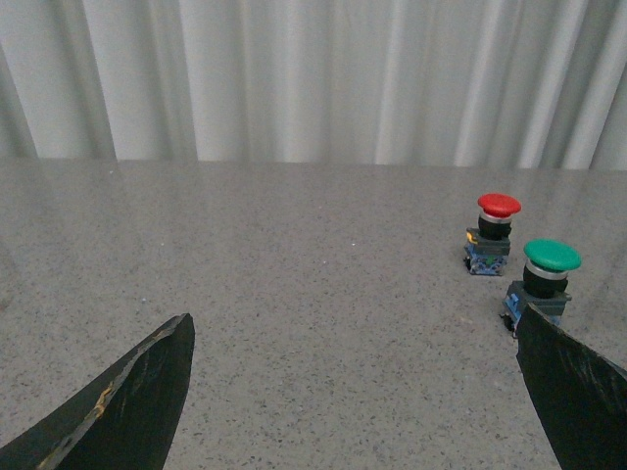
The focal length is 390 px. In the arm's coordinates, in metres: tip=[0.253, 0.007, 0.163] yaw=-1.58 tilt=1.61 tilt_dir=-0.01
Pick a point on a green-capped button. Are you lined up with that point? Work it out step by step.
Green-capped button: pixel (551, 257)
Going straight down, the gripper lands: below the picture
Offset right in the picture ≈ 0.168 m
Offset up in the picture ≈ 0.164 m
Picture right, in the arm's axes = (cos(yaw), sin(yaw)) = (cos(-1.58), sin(-1.58)) = (-0.009, -1.000)
Picture up, in the arm's axes = (-sin(yaw), cos(yaw)) = (1.000, -0.009)
Move = offset right × picture right + offset up × picture up = 0.168 × (-0.009, -1.000) + 0.164 × (1.000, -0.009) = (0.162, -0.169) m
Goal = tip + move = (0.253, 0.007) + (0.162, -0.169) = (0.415, -0.162) m
Distance to move = √(0.162² + (-0.169)²) = 0.234 m
Lined up (within 0.02 m)? 0.234 ≥ 0.02, so no
